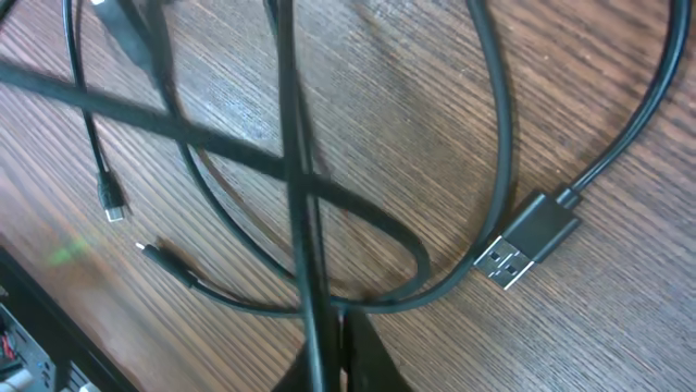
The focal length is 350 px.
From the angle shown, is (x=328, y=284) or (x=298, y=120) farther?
(x=328, y=284)

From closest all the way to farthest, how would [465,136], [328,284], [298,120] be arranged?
[465,136] → [298,120] → [328,284]

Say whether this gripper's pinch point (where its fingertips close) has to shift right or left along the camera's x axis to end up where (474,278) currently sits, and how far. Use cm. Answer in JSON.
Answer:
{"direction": "right", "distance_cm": 4.6}

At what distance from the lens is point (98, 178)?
203 mm

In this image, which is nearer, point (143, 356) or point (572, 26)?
point (572, 26)

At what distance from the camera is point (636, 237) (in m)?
0.10

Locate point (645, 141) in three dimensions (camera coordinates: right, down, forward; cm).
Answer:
(7.8, -1.4, 9.0)

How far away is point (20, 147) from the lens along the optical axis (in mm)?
243

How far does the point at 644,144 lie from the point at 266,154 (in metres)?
0.12

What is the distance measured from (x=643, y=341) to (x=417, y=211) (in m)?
0.08

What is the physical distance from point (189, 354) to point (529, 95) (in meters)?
0.24

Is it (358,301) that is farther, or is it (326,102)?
(358,301)

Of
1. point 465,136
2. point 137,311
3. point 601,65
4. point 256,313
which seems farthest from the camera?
point 137,311

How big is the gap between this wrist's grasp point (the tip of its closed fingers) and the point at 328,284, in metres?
0.06

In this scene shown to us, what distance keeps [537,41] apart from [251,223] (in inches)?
5.13

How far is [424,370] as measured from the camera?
0.15 m

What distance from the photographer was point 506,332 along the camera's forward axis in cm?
12.5

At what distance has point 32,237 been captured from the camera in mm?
284

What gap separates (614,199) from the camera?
0.10m

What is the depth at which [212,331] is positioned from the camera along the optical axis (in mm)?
209

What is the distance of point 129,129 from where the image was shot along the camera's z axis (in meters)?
0.18

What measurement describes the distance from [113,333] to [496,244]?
0.974 ft

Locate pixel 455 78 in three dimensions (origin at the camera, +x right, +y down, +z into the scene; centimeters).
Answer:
(3.3, -3.5, 10.6)

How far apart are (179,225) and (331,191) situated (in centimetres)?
10.0

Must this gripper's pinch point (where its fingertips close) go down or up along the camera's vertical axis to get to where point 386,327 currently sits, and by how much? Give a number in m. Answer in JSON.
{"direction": "down", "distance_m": 0.021}

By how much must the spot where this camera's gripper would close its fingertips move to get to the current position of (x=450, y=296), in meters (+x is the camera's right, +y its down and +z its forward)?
(0.040, 0.003, 0.035)

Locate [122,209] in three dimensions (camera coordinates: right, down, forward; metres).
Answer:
(-0.133, 0.009, 0.211)
